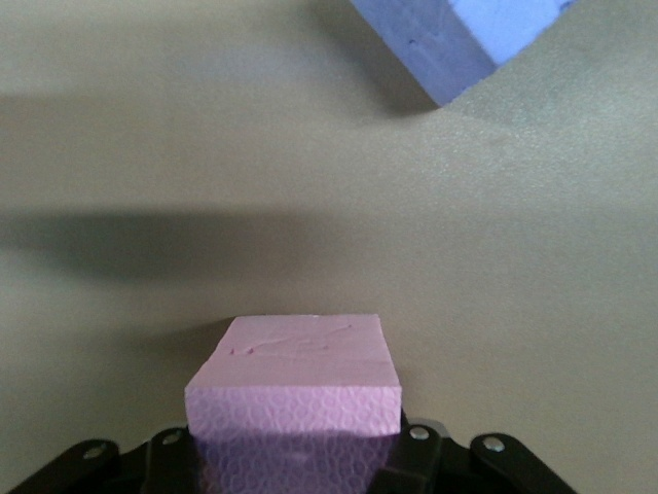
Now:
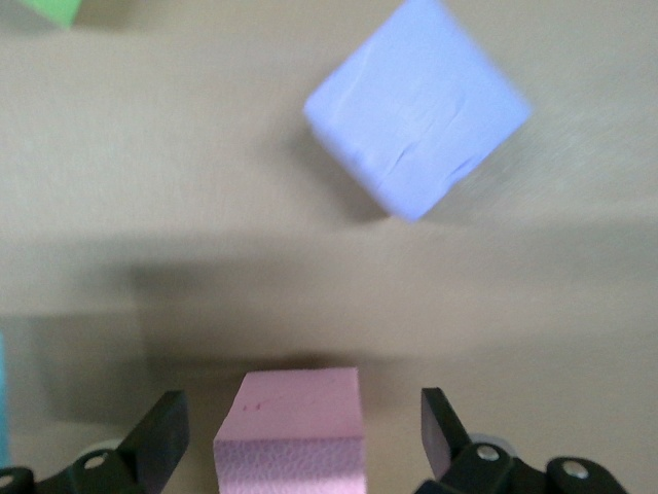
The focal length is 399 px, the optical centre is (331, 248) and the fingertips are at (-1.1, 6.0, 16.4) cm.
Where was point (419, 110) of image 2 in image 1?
out of view
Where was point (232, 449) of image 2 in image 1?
[213, 399]
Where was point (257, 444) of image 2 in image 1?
[248, 393]
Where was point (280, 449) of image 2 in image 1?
[281, 401]
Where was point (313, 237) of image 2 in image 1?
[331, 133]
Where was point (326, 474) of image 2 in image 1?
[345, 437]
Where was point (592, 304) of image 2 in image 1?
out of view
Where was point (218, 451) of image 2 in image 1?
[192, 401]
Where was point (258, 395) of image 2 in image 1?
[250, 339]
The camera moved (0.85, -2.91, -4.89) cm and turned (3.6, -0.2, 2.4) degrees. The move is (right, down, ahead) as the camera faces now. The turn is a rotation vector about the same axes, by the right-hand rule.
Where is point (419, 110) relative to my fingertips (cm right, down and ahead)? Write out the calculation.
Match in image 1: out of view, so can't triangulate
Depth by eye ~ 14.3 cm
Right of the camera = (x - centre x) * depth / focal length = (419 - 331) * 14.3 / 399 = 3.2 cm
Down from the camera = (y - centre y) * depth / focal length = (110 - 248) * 14.3 / 399 = -4.9 cm
Offset = (right, down, depth) - fingertips = (3.2, -4.9, 14.3) - (-1.1, 6.0, 16.4) = (4.3, -10.9, -2.1) cm
Would closing now pinch that exact spot? no
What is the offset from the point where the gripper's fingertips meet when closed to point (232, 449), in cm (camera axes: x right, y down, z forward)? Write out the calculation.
Match in image 1: (213, 399)
Lens distortion: small
Without the rotation = (213, 399) rotated by (-3.6, 0.2, -2.4) degrees = (218, 433)
Disparity in y = 433 - 449 = -16 px
Pixels from centre = 433 - 248 = 185 px
Depth = (focal length * move down - pixels from centre * move ahead) / disparity = (399 * (-2.91) - 185 * (-4.89)) / (-16) = (-1161.09 - (-904.65)) / (-16) = -256.44 / (-16) = 16.0 cm
Right of the camera = (x - centre x) * depth / focal length = (232 - 331) * 16.0 / 399 = -4.0 cm
Down from the camera = (y - centre y) * depth / focal length = (449 - 248) * 16.0 / 399 = 8.1 cm
Offset = (right, down, depth) - fingertips = (-4.0, 8.1, 16.0) - (-1.1, 6.0, 16.4) = (-2.9, 2.1, -0.4) cm
Would closing now pinch that exact spot? no
